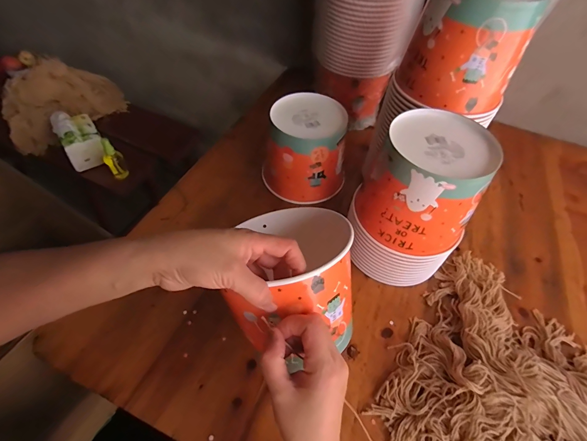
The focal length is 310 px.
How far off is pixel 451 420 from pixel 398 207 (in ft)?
0.81

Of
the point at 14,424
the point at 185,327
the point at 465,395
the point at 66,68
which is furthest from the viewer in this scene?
the point at 66,68

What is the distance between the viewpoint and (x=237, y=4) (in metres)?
0.91

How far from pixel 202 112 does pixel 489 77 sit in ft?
3.00

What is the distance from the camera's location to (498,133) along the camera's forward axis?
2.461 feet

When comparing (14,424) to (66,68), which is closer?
(14,424)

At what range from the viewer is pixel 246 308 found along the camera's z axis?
12.59 inches

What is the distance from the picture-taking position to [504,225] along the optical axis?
58.4cm

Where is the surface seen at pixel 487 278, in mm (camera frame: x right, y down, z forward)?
(300, 89, 485)

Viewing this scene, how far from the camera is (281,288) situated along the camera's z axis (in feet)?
0.95

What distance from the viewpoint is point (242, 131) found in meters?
0.67

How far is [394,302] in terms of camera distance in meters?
0.47

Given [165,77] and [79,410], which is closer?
[79,410]

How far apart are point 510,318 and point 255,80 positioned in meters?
0.92

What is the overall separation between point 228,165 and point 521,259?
0.55 metres

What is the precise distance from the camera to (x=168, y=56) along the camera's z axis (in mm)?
1218

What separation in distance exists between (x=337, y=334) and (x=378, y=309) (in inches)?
5.67

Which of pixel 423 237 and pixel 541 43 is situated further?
pixel 541 43

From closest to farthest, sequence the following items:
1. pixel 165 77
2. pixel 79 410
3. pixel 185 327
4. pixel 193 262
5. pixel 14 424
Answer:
pixel 193 262, pixel 185 327, pixel 14 424, pixel 79 410, pixel 165 77

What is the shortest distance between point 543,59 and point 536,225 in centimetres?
36.7

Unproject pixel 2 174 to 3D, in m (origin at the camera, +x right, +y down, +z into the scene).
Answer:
(-0.621, -0.097, 0.669)

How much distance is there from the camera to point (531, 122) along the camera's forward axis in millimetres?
738

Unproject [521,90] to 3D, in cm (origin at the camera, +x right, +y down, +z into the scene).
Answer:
(51.5, -29.4, 70.8)
